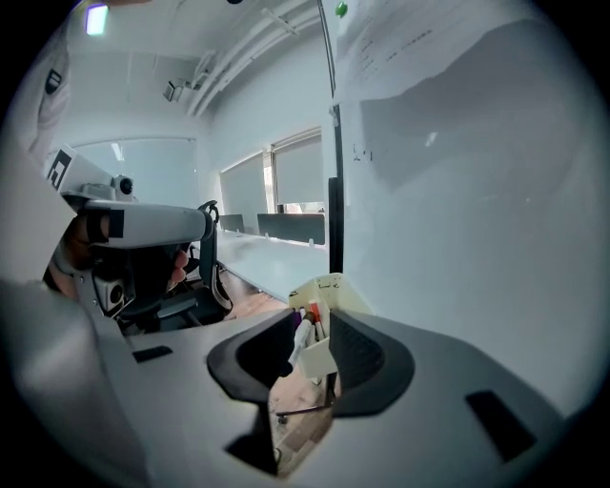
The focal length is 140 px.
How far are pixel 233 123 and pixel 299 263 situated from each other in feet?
6.780

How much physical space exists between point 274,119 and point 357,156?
5.131 feet

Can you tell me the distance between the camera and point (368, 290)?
0.579 ft

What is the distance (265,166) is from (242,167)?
46.2 centimetres

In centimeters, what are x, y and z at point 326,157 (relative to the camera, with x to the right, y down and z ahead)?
(13.1, -59.9, 97.6)

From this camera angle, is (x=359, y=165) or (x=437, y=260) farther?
(x=359, y=165)

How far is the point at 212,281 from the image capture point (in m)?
0.798

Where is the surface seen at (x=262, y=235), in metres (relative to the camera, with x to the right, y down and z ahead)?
(-0.491, -0.036, 1.499)

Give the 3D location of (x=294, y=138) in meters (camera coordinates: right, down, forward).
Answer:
(-0.132, -0.975, 1.233)

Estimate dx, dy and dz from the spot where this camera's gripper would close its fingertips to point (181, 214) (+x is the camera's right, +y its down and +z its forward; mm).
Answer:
(-83, -70, -24)

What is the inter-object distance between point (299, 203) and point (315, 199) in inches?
7.35

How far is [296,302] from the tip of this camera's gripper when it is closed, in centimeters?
14.9

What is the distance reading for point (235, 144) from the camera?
5.251 ft

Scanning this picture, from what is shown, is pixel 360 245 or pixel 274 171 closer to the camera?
pixel 360 245

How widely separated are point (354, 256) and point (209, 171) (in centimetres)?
275.5

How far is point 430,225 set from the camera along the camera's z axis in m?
0.085

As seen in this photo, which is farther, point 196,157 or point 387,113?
point 196,157

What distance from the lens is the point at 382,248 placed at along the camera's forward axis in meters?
0.144

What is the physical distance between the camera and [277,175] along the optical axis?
1505 millimetres

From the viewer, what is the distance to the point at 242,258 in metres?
0.949

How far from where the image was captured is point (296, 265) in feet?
2.702

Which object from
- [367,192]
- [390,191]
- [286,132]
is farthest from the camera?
[286,132]

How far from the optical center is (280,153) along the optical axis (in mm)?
1398

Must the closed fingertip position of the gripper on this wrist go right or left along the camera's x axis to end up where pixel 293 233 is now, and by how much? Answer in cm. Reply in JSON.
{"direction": "left", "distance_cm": 12.8}

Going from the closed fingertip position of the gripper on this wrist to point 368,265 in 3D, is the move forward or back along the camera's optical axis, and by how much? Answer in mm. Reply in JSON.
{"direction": "forward", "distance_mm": 67}

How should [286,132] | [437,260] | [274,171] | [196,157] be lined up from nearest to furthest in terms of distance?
[437,260] → [286,132] → [274,171] → [196,157]

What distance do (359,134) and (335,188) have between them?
9.8 cm
